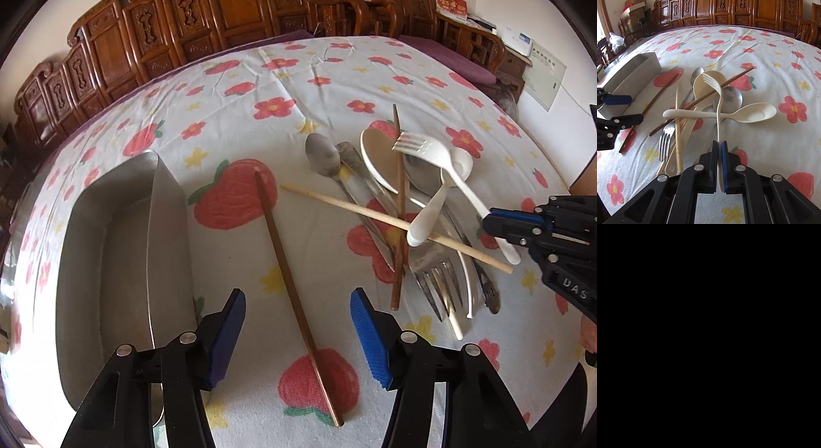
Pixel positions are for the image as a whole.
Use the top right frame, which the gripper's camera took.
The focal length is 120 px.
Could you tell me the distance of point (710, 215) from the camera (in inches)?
3.65

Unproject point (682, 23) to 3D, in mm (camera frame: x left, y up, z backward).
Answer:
(383, 1173, -1211)

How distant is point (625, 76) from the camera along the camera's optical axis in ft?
0.948

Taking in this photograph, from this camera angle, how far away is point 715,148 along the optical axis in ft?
0.348

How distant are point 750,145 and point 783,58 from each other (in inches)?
10.51

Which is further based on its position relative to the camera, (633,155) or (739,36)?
(739,36)

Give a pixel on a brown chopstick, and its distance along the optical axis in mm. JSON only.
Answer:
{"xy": [701, 99], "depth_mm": 173}

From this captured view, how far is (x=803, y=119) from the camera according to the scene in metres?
0.141

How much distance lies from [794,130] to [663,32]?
1.805 metres

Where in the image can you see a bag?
(616, 42)

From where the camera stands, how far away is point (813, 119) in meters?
0.136

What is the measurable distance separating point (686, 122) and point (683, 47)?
33.6 cm

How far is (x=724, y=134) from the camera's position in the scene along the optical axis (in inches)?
5.98

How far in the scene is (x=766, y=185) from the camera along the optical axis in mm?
60

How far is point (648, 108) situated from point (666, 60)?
0.196 metres

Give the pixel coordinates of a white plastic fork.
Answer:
(718, 101)

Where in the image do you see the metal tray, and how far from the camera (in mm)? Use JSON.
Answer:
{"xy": [632, 73], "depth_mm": 213}

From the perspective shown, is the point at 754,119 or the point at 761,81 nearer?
the point at 754,119

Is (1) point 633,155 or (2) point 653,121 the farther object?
(2) point 653,121

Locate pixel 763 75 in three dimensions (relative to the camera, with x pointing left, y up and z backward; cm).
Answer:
(-11.1, 7.7, -21.4)

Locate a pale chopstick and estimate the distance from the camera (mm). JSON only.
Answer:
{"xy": [677, 128], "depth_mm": 141}

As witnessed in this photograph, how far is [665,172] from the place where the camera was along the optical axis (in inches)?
5.05

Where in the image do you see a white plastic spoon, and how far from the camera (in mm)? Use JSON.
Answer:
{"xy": [751, 114], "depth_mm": 162}
